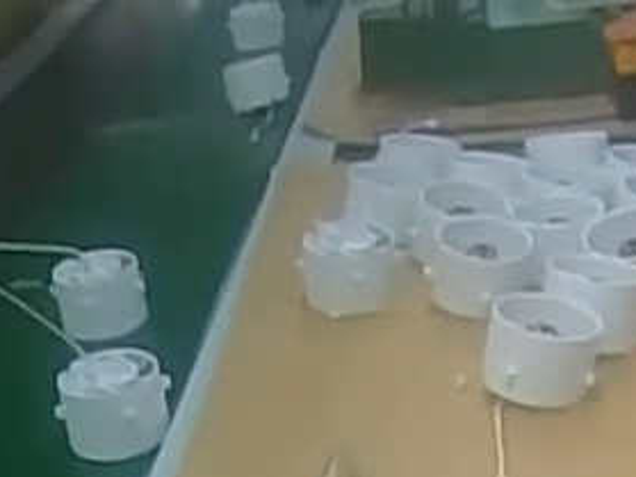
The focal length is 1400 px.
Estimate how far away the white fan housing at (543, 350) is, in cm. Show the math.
Opposite edges: (483, 350), (597, 350)
Physical size ≈ 5.3 cm
Size in pixels = 597 − 483 = 114 px
Depth = focal length × physical size ÷ size in pixels = 1400 × 5.3 ÷ 114 = 65.1 cm
